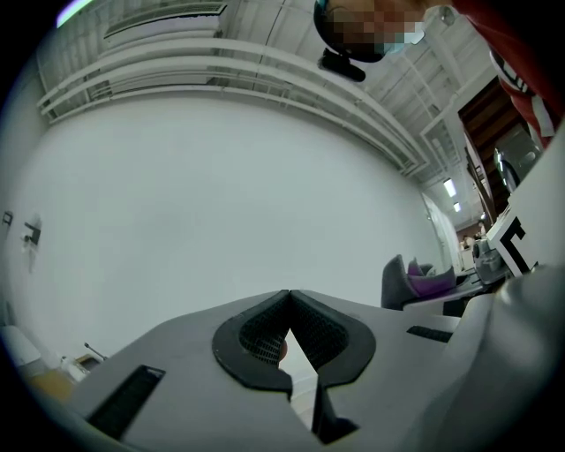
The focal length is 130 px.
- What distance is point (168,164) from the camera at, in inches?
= 20.0
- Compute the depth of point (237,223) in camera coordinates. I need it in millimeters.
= 532
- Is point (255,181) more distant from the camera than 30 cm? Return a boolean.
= True
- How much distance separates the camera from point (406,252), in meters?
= 0.933
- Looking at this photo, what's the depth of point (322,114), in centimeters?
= 107.9
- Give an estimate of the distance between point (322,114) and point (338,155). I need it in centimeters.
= 50.4
